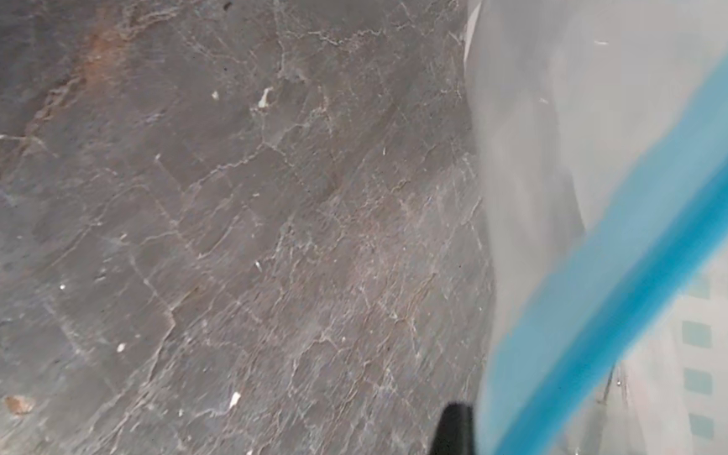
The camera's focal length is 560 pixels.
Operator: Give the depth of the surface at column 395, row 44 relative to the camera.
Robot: 10.2 inches
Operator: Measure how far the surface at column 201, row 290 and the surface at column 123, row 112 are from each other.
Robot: 2.3 inches
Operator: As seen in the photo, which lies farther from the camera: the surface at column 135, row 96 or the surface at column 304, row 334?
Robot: the surface at column 304, row 334
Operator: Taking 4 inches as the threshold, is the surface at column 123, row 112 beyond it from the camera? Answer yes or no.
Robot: yes
